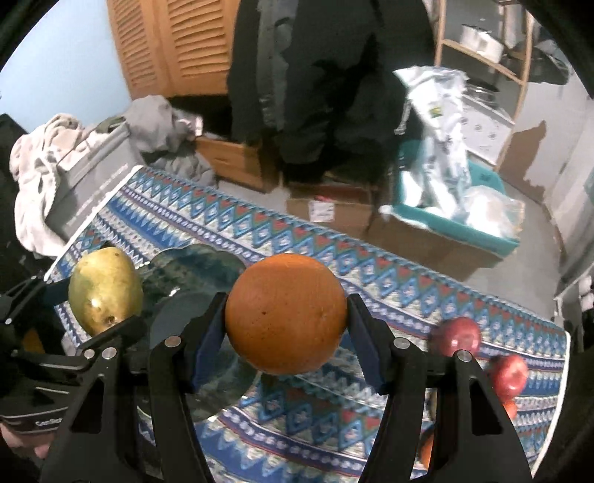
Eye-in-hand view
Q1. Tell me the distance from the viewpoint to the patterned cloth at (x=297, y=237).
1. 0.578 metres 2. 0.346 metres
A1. 2. 0.346 metres

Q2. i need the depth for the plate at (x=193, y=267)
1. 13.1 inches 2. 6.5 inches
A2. 1. 13.1 inches

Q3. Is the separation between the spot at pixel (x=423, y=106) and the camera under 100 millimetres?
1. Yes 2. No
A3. 2. No

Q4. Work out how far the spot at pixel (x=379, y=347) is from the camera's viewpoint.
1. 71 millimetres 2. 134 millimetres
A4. 1. 71 millimetres

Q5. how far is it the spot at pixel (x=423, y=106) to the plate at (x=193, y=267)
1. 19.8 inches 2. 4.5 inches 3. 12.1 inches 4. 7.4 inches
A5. 1. 19.8 inches

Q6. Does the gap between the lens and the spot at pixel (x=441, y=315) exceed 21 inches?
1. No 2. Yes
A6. 1. No

